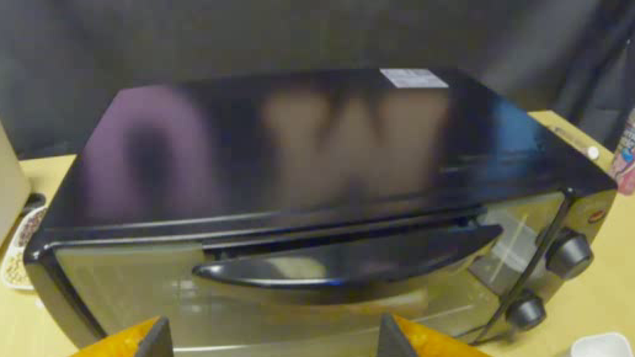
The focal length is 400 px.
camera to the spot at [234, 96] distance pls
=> Looks like 0.286 meters.
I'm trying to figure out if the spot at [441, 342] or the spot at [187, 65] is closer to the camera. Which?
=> The spot at [441, 342].
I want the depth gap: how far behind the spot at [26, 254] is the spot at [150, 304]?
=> Estimated 0.029 meters.
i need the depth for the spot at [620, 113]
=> Depth: 0.820 meters.
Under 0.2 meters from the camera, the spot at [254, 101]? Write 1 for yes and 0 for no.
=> 0
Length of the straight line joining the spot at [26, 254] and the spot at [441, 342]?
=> It's about 0.175 meters.
